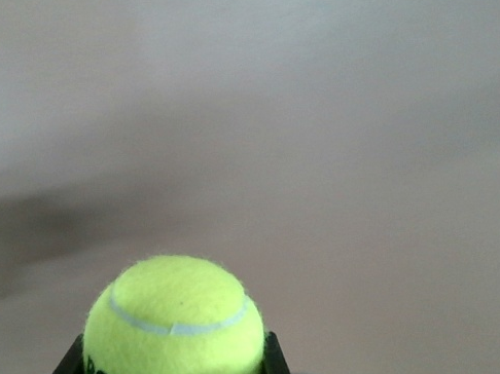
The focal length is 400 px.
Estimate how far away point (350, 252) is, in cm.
46.4
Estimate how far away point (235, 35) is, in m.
0.386
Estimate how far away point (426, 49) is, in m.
0.388
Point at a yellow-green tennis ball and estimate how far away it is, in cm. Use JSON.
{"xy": [174, 333], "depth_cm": 12.5}
